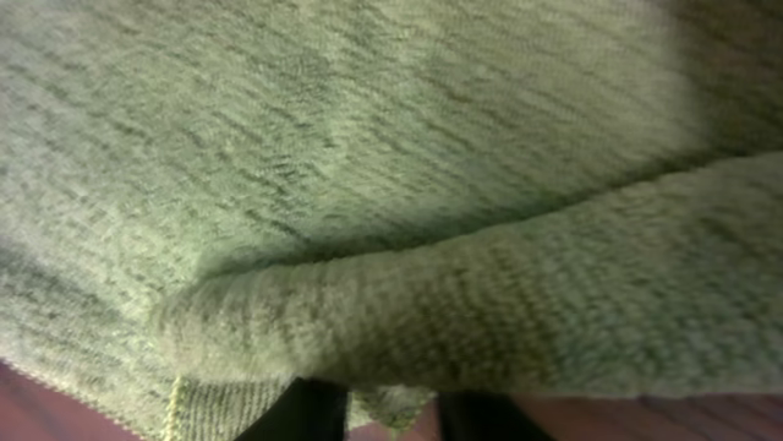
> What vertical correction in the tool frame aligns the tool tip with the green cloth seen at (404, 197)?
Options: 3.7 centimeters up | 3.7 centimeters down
3.7 centimeters up
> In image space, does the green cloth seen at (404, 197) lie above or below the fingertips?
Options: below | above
above
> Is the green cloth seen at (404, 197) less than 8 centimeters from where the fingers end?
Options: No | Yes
Yes
